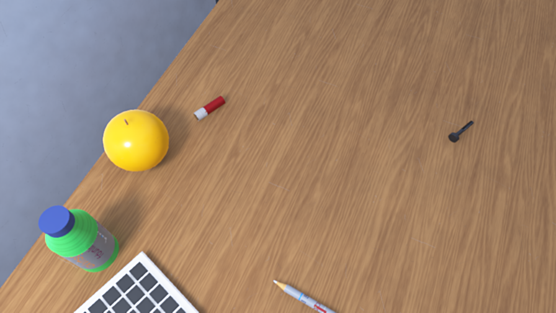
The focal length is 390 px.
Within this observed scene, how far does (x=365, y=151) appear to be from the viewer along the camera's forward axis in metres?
0.56

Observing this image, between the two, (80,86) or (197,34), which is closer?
(197,34)

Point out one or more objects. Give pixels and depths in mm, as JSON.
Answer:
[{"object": "battery", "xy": [209, 108], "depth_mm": 585}, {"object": "bottle", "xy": [79, 238], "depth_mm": 409}, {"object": "bolt", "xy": [455, 135], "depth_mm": 559}]

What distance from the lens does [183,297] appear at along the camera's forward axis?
45.0 centimetres

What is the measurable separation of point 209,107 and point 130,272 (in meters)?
0.26

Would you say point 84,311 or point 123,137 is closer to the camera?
point 84,311

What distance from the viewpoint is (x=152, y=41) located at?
3.707 ft

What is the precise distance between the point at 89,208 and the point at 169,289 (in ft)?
0.54

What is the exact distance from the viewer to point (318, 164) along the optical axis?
55.2cm

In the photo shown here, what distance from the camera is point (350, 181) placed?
53.9cm

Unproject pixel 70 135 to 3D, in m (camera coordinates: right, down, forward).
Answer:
(-0.506, -0.051, 0.954)

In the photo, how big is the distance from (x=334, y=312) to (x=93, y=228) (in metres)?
0.28

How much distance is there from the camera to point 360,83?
0.63m

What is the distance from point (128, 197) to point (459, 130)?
18.83 inches

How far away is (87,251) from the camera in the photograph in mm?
426

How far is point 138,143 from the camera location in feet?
1.60

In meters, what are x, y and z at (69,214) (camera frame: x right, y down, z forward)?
(-0.211, 0.059, 0.395)

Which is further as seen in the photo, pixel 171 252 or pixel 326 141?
pixel 326 141
